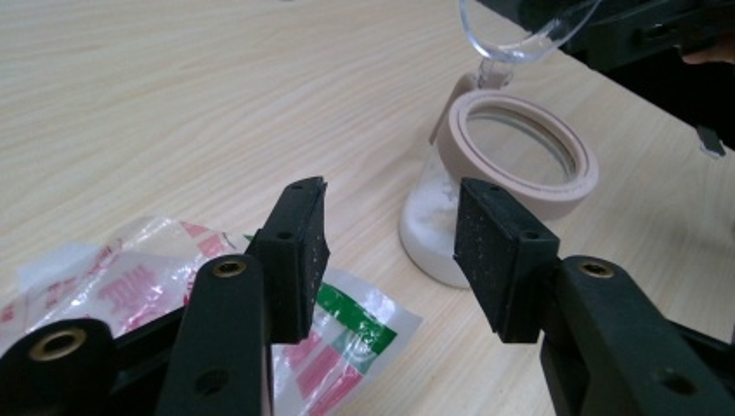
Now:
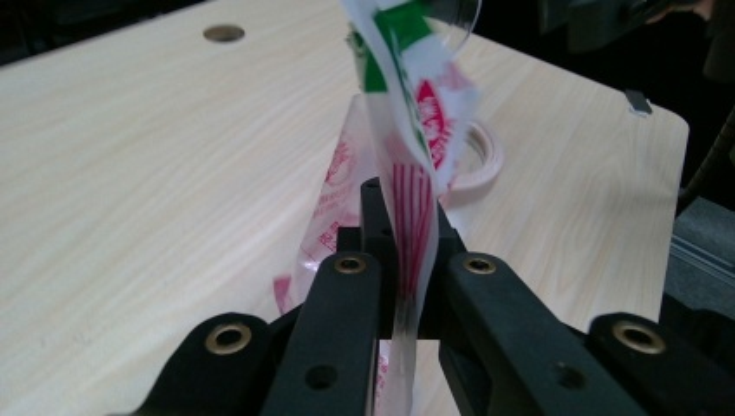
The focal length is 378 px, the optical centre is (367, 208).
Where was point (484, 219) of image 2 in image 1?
hidden
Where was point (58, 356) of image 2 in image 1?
hidden
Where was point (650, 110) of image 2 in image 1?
[723, 152]
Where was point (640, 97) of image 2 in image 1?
[713, 137]
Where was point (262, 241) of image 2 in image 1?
hidden
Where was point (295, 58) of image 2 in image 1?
[352, 28]
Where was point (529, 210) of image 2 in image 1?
[587, 236]
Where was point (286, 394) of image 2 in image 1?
on the gripper
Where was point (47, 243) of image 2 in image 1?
[60, 176]
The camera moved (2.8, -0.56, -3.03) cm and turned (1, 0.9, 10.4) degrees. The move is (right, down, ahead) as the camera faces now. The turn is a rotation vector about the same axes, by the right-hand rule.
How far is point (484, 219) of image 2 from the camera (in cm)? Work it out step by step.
Same point in image 1: hidden, so can't triangulate
Depth ≈ 30.8 cm
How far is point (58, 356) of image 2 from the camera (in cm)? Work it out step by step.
Same point in image 1: hidden, so can't triangulate
Depth ≈ 20.8 cm
